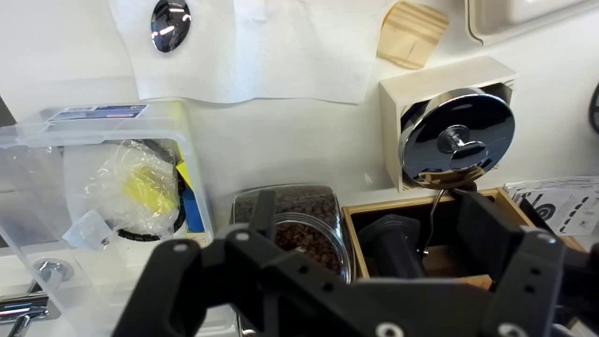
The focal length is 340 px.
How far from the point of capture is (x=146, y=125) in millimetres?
320

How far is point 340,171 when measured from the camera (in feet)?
1.601

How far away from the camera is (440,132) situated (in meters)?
0.371

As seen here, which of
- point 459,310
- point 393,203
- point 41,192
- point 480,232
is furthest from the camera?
point 393,203

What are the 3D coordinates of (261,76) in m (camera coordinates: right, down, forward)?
(-0.045, -0.103, 0.383)

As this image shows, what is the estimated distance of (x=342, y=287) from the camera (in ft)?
0.278

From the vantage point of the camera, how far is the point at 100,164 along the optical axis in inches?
16.23

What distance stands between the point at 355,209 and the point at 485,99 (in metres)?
0.239

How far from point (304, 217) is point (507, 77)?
0.855 feet

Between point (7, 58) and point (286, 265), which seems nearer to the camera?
point (286, 265)

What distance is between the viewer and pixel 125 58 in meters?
0.364

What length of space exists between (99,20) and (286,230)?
28.8cm

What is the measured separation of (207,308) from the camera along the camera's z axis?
4.51 inches

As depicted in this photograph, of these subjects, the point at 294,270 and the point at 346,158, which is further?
the point at 346,158

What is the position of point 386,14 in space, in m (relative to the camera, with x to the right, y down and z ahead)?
(0.090, -0.164, 0.364)

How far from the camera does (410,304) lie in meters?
0.087

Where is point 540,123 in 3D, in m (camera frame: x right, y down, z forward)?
(0.331, -0.063, 0.476)

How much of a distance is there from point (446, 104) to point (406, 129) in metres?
0.047

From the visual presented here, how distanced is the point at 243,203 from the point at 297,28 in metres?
0.209

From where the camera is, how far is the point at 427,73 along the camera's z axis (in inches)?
15.74

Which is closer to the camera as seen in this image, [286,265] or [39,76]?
[286,265]

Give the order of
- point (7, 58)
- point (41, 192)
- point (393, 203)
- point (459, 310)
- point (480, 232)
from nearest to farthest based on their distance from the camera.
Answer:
point (459, 310) → point (480, 232) → point (7, 58) → point (41, 192) → point (393, 203)

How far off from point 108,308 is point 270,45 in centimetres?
46.9
